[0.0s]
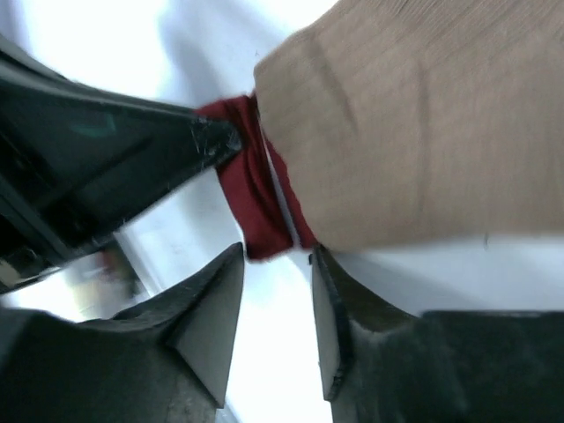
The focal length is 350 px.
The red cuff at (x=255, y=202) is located 2.3 cm from the end effector's fingertips.
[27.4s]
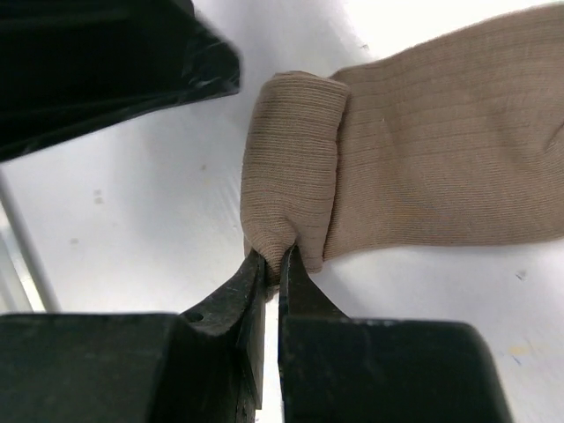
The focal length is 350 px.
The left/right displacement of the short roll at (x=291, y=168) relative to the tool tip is 0.6 cm right.
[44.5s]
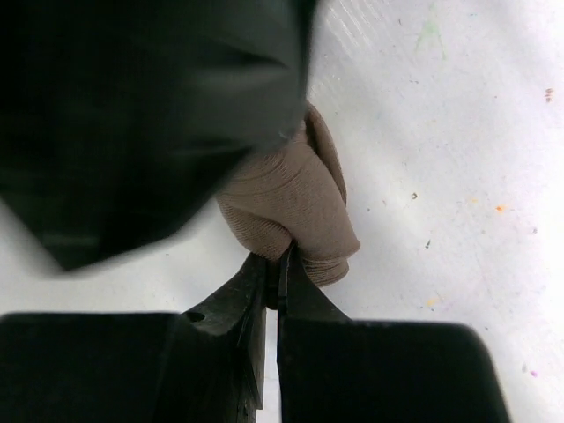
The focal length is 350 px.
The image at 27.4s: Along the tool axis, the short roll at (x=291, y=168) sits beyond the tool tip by 1.5 cm.
